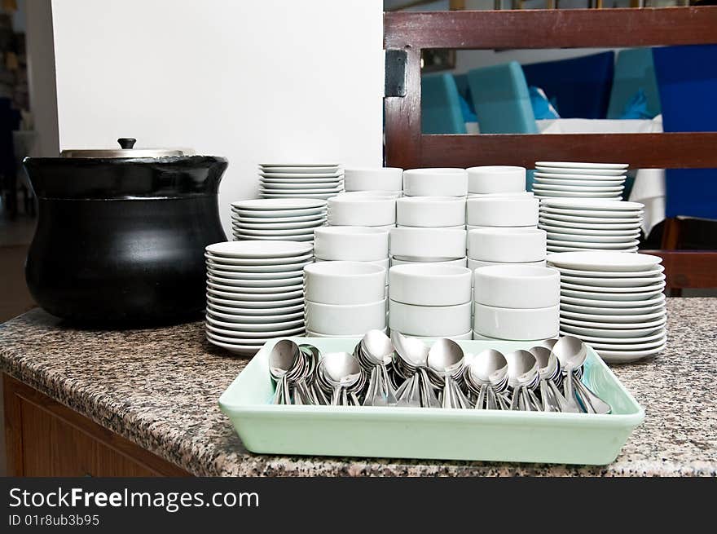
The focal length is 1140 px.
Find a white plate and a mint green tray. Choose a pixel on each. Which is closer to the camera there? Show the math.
White plate: pixel (605, 261), depth ≈ 163.0 cm
Mint green tray: pixel (428, 422), depth ≈ 125.3 cm
Compare the depths: 125.3 < 163.0
Closer: mint green tray
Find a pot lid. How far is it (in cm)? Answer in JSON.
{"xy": [125, 152], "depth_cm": 169.7}
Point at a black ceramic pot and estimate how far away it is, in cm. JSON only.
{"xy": [123, 234], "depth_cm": 169.3}
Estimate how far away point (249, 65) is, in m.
2.127
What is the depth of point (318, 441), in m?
1.279
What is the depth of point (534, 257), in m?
1.648
